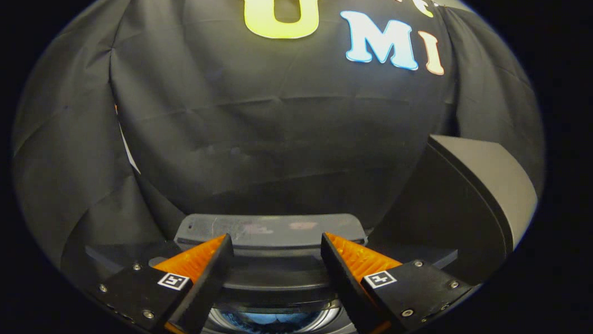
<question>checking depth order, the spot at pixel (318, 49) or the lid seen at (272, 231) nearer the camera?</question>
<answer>Closer: the lid seen at (272, 231)</answer>
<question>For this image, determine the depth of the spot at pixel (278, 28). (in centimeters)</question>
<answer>The spot at pixel (278, 28) sits about 47.8cm away.</answer>
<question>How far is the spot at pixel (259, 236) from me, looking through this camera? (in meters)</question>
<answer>The camera is 0.298m from the spot at pixel (259, 236).</answer>
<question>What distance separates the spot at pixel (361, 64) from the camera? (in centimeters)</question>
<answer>It's 60.5cm away.</answer>
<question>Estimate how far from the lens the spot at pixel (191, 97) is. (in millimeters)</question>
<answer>Its depth is about 509mm.</answer>
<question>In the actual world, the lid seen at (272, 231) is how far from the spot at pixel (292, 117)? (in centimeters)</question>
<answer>roughly 51.4cm</answer>
